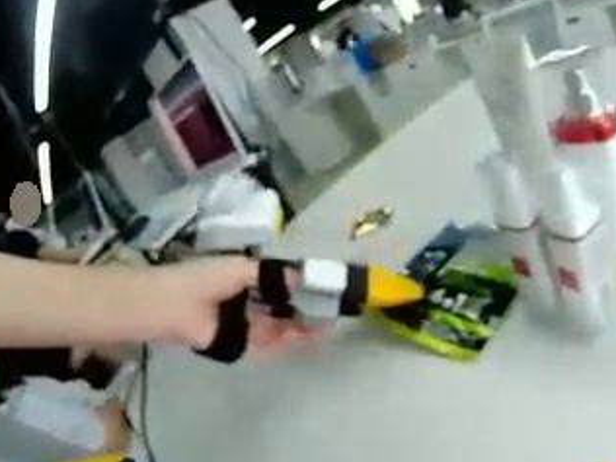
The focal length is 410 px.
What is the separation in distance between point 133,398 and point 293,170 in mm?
3736

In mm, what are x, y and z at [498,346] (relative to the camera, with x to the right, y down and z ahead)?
(131, 78, 255)

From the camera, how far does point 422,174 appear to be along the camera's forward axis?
2.030 ft

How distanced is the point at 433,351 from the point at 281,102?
3.770 meters

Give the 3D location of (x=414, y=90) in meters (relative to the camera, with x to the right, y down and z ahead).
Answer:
(0.730, -1.012, 2.747)

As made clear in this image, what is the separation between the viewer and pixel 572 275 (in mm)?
197

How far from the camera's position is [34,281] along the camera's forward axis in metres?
0.245

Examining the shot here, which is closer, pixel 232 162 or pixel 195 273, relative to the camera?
pixel 195 273

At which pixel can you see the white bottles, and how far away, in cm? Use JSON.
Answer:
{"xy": [566, 211], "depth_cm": 18.5}

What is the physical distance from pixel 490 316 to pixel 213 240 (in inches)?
8.66

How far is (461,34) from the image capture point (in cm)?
255.4

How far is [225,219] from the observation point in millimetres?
325

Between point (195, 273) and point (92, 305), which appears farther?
point (195, 273)

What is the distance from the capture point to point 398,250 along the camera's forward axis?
1.479 ft

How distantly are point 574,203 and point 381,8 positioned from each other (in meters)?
4.471

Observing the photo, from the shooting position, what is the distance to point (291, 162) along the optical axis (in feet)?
13.522

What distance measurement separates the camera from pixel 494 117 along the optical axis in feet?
0.777

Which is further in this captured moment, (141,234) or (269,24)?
(269,24)
